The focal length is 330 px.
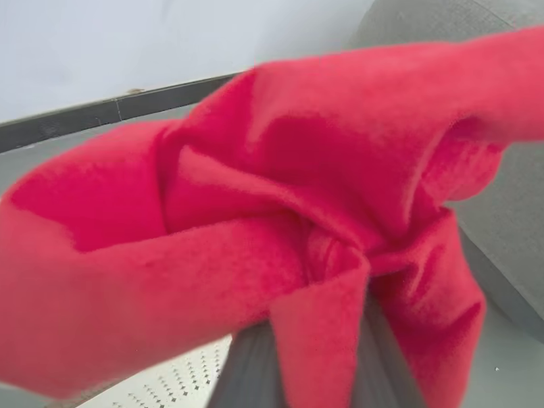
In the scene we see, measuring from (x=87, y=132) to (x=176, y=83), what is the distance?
15.8cm

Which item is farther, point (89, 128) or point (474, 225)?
point (89, 128)

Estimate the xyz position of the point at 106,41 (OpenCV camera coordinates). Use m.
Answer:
(-0.227, -0.224, 0.467)

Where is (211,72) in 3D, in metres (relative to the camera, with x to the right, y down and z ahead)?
(-0.107, -0.236, 0.596)

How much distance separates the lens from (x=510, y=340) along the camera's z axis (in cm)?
43.5

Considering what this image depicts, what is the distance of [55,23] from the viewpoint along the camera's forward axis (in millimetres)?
419

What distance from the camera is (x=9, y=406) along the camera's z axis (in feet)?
1.171

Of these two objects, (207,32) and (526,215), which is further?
(207,32)

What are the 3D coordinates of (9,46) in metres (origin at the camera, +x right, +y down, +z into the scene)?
(-0.317, -0.190, 0.417)

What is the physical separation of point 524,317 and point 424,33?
0.377 meters

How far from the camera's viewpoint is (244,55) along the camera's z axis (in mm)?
597

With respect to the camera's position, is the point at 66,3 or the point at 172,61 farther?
the point at 172,61

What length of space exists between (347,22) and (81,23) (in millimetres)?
477

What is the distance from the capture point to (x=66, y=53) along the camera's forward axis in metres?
0.456

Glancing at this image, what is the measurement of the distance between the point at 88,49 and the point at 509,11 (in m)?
0.522

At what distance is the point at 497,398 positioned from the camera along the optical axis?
0.396m

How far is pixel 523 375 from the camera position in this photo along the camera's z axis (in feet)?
1.355

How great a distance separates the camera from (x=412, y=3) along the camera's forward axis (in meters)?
0.363

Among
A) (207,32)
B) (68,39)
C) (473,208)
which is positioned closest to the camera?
(473,208)

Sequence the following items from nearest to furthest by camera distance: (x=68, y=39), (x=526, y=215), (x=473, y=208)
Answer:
1. (x=526, y=215)
2. (x=473, y=208)
3. (x=68, y=39)

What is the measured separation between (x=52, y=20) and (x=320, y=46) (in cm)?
46.1

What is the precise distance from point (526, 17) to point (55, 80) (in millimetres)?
586

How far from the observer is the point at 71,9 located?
41.5cm
